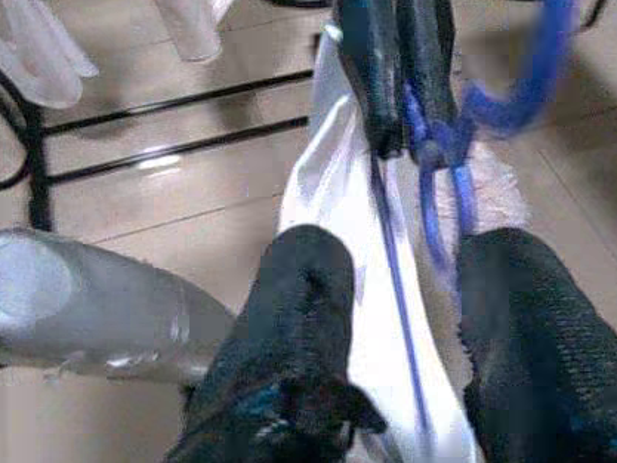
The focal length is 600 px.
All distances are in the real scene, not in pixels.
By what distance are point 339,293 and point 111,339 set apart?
436mm

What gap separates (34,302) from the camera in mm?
432

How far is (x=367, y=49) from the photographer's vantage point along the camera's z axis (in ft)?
0.45

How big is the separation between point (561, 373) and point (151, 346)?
492 millimetres

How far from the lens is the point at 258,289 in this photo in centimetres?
8.3

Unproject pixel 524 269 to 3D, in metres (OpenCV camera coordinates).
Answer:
(0.028, 0.005, 0.075)

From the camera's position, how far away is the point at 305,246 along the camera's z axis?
0.09 m

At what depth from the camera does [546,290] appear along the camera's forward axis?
0.07m

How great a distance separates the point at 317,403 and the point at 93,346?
44.2cm

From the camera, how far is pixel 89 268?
469 millimetres

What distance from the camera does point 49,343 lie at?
444mm

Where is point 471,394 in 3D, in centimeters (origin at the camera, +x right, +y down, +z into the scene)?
(2.1, 2.1, 7.5)

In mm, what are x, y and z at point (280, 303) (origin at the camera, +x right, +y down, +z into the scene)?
(-3, 9, 76)

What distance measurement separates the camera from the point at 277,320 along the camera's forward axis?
74mm

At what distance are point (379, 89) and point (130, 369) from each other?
440 mm

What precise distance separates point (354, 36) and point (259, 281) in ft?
0.25

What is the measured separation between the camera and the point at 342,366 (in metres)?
0.07
